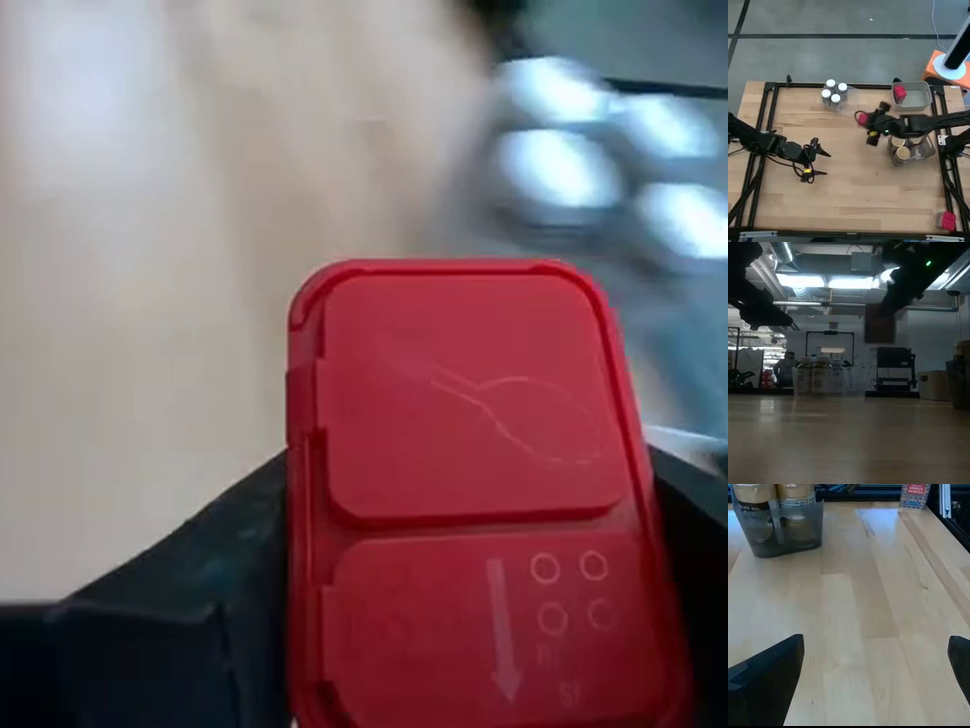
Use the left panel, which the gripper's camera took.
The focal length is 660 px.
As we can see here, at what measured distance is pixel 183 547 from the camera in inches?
2.78

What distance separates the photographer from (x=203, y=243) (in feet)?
1.094

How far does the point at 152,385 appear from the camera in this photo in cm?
28.9

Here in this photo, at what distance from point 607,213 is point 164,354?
0.690 feet

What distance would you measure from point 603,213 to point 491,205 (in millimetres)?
51

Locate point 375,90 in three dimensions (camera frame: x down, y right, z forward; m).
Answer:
(-0.181, 0.008, 0.436)

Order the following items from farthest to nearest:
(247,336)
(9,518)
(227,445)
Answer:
(247,336), (227,445), (9,518)

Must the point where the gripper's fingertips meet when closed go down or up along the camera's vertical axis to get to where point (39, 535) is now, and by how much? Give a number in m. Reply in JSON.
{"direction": "down", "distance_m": 0.044}

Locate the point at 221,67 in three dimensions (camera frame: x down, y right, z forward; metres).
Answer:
(-0.177, -0.085, 0.399)

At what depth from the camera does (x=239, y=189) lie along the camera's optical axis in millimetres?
358

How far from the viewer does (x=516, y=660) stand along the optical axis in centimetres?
6.9

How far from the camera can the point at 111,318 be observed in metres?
0.298

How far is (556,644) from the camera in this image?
70 millimetres

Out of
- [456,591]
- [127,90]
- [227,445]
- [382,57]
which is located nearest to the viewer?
[456,591]

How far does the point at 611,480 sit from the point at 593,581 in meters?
0.012

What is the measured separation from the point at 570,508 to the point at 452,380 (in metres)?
0.021

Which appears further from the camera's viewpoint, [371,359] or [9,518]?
[9,518]

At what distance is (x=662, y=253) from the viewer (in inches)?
11.52

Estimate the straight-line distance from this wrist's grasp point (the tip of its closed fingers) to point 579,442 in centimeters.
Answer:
3.2

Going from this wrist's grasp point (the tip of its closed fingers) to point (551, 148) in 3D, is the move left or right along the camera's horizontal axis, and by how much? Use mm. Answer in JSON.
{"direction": "right", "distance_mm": 65}

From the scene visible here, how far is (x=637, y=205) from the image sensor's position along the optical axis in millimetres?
305

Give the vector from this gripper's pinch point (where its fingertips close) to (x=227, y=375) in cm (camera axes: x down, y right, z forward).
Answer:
(-1.4, -7.8, 19.5)

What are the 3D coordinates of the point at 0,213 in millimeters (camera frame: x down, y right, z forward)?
(-68, -164, 305)

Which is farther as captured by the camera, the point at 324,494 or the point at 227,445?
the point at 227,445

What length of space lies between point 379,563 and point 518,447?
22 millimetres

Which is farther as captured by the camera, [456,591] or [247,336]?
[247,336]
